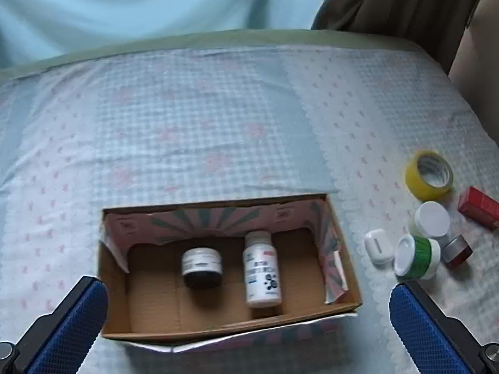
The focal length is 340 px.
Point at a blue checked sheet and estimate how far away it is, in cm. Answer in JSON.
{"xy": [195, 157], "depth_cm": 58.7}
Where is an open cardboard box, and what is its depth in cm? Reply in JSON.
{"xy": [157, 297], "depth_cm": 44.6}
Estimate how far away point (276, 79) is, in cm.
71.4
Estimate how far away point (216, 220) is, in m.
0.463
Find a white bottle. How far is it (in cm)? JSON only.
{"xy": [262, 278], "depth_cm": 43.6}
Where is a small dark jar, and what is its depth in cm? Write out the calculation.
Position in the image: (203, 267)
Opposite edges: (181, 268), (222, 268)
Size in pixels = 222 - 181 = 41 px
Physical size ~ 5.6 cm
Distance from the camera = focal length * physical size / size in pixels = 340 * 5.6 / 41 = 46.4 cm
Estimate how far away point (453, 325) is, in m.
0.077
